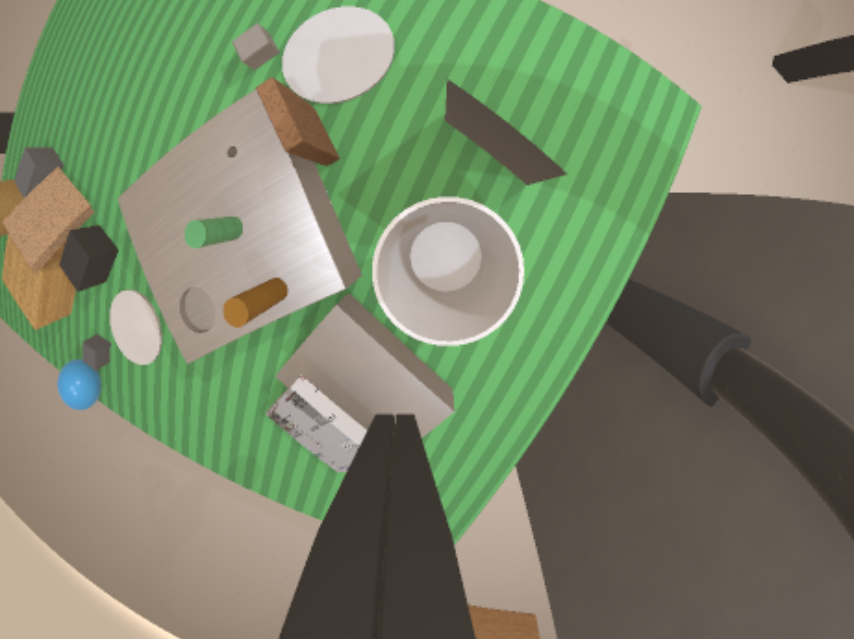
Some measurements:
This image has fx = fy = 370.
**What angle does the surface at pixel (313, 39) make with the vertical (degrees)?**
~90°

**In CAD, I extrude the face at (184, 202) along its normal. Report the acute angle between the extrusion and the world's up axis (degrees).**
~0°

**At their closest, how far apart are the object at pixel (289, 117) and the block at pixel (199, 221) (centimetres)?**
~0.5cm

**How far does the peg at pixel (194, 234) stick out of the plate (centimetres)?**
~4.8cm

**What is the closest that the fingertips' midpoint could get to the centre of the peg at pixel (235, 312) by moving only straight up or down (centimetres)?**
~10.6cm

